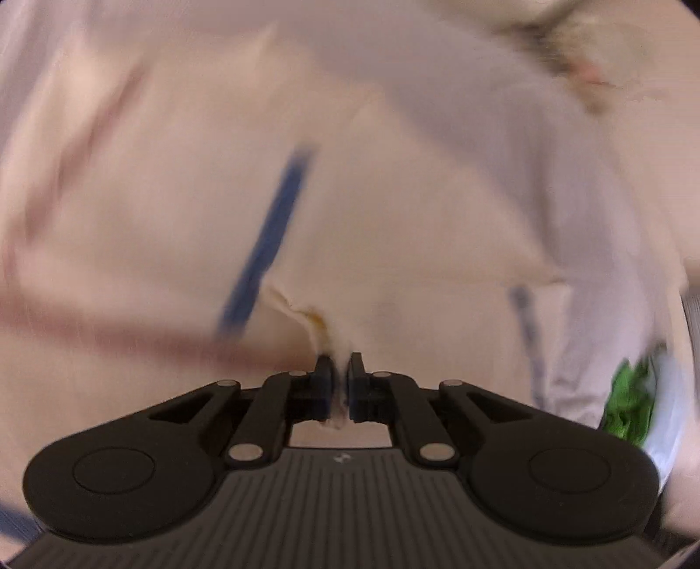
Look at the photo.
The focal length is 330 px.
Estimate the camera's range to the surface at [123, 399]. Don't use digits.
thirteen centimetres
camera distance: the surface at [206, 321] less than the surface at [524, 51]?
yes
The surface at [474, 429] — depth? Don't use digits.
seven centimetres
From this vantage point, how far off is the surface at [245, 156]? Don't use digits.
twenty-two centimetres
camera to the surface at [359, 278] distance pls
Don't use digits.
twenty-four centimetres
